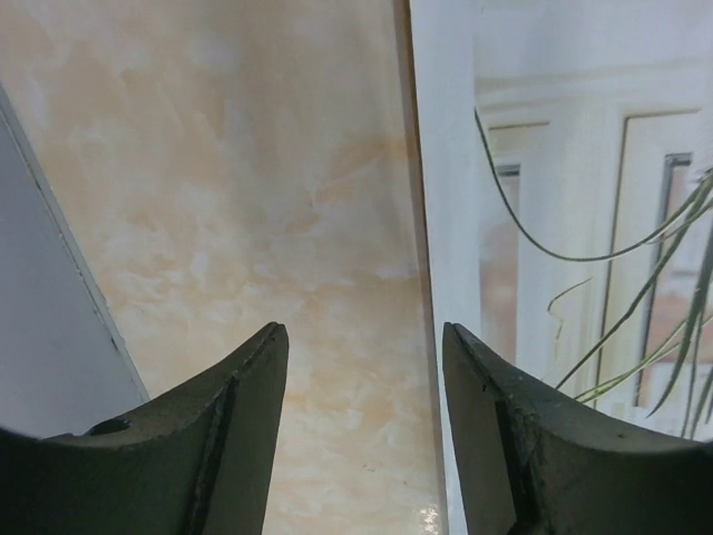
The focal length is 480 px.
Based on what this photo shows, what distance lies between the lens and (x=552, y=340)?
170 mm

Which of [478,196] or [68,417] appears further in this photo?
[68,417]

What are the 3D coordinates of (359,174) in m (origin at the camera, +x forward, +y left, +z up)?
(0.161, -0.001, 0.031)

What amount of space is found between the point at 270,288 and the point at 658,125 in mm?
141

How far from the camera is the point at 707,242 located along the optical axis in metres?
0.14

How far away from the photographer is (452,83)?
14.2 cm

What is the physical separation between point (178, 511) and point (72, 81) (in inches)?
6.57

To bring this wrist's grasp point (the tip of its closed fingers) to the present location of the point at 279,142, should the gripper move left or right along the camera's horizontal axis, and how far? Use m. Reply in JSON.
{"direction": "left", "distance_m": 0.029}

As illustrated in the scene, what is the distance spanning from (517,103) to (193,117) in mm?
107

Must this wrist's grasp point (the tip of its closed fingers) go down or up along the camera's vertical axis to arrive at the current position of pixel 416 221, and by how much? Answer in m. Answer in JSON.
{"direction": "up", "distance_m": 0.035}

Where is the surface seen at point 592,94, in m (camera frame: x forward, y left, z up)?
(0.134, -0.067, 0.049)

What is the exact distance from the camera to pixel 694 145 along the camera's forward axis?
0.13m

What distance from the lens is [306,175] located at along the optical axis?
0.17 metres

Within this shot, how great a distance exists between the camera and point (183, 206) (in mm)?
183

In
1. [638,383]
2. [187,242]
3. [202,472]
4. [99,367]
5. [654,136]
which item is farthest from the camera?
[99,367]

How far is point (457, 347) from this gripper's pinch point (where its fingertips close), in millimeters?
36

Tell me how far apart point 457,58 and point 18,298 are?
217 millimetres

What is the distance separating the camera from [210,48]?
155mm

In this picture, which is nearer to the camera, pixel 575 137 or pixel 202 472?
pixel 202 472

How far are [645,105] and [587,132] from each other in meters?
0.02

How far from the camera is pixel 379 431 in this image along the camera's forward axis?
0.21 meters

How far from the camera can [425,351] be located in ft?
0.61

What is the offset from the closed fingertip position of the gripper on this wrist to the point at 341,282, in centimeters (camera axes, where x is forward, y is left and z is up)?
(3.2, 0.8, 1.4)

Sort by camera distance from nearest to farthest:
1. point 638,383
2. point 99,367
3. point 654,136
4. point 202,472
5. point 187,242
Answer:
point 202,472 → point 654,136 → point 638,383 → point 187,242 → point 99,367

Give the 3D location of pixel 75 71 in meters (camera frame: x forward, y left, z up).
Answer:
(0.170, 0.099, 0.069)

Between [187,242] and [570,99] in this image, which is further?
[187,242]

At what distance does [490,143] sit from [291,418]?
0.15 m
